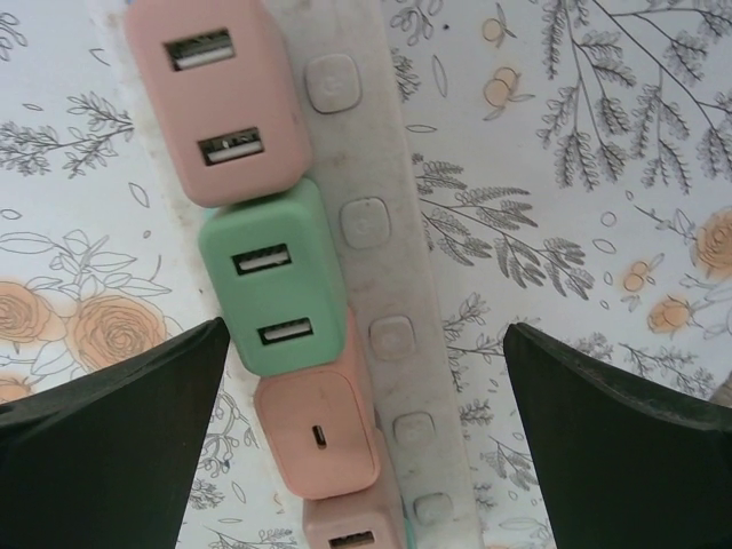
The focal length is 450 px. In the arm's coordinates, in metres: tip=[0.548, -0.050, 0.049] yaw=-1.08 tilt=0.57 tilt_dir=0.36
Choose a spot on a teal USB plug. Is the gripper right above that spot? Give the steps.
Teal USB plug: at (268, 252)
Spot straight below the gripper: (363, 330)
Error right in the picture ≈ -0.023 m
Error up in the picture ≈ 0.037 m
Picture right, in the arm's axes = (cos(yaw), sin(yaw)) = (cos(-1.08), sin(-1.08)) = (0.471, -0.882)
Picture up, in the arm's axes = (-sin(yaw), cos(yaw)) = (0.882, 0.471)
Move = error right × picture right + error up × picture up = -0.023 × (0.471, -0.882) + 0.037 × (0.882, 0.471) = (0.022, 0.038) m
New position = tip + move = (0.548, -0.050) + (0.022, 0.038) = (0.570, -0.012) m
Length of the move = √(0.022² + 0.038²) = 0.044 m
Lined up (within 0.02 m)? 0.044 ≥ 0.02, so no
